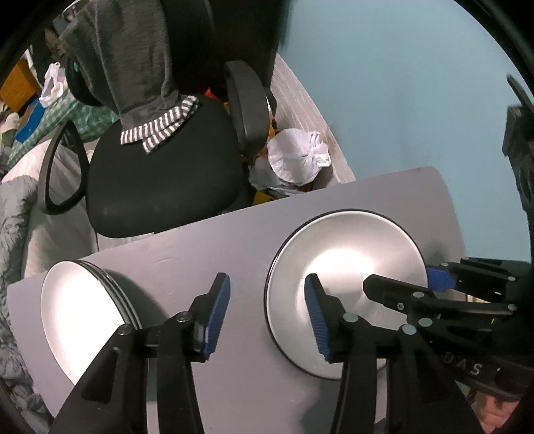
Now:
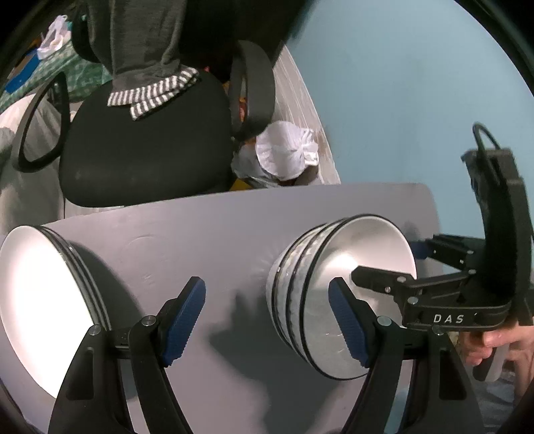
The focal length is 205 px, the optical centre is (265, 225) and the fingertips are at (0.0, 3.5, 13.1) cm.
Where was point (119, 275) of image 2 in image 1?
[150, 293]
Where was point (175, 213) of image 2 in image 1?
[196, 234]
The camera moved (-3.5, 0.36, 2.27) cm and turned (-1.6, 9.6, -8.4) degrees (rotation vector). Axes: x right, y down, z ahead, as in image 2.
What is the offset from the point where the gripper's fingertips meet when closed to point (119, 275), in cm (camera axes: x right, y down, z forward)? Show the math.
Match in image 1: (150, 293)
Lens distortion: too large to triangulate
Depth by eye ~ 14.5 cm
Right of the camera ~ -13.0 cm
Down from the camera ~ 4.5 cm
From the fingertips = (right, down, depth) - fingertips = (-13.0, 4.5, 14.5) - (0.0, 3.5, 13.1) = (-13.0, 1.0, 1.4) cm
Would the fingertips close on that exact spot? no
